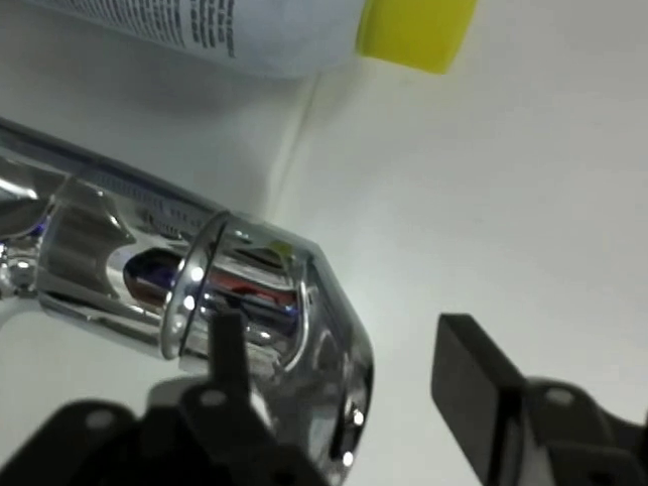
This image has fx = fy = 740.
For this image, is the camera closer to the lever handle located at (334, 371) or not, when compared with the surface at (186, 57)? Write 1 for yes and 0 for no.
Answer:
1
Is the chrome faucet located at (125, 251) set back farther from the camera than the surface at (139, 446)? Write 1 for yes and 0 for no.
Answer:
1
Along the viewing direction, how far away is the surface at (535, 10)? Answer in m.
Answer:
0.275 meters
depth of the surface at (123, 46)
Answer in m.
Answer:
0.289 meters
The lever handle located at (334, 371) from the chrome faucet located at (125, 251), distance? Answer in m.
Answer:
0.072 meters
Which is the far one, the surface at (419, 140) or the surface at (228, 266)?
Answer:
the surface at (419, 140)
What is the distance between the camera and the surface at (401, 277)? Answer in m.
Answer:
0.293 meters
